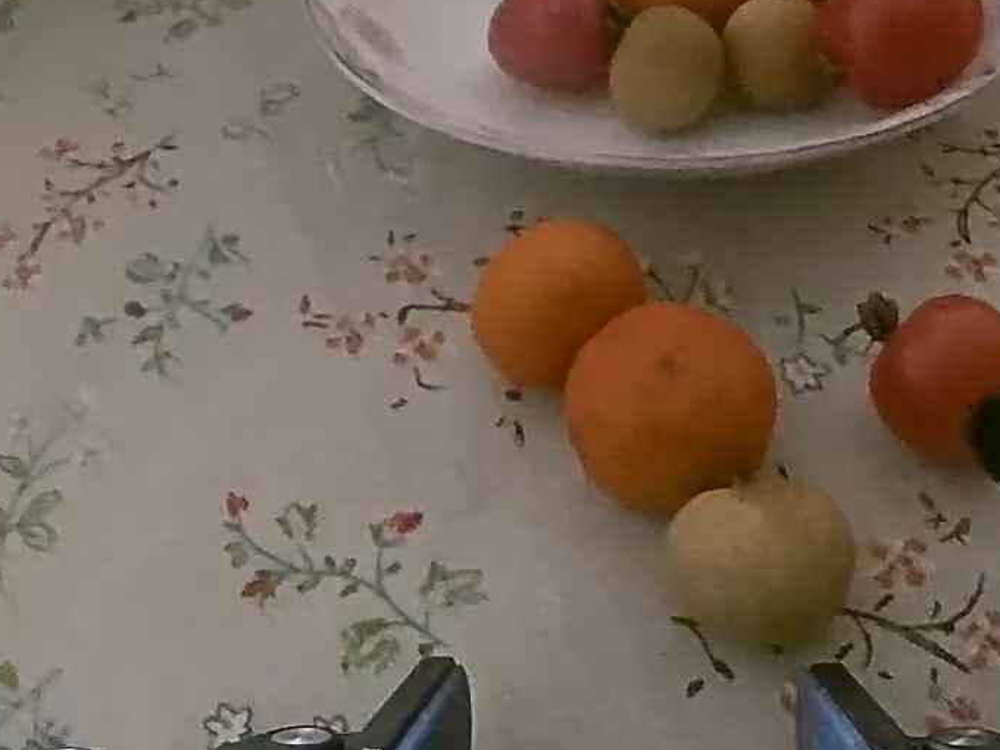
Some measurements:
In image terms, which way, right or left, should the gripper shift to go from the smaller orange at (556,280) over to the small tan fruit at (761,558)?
right
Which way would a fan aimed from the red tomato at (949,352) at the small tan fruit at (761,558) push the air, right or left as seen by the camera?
left
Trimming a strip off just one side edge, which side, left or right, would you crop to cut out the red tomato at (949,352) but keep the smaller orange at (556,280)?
right
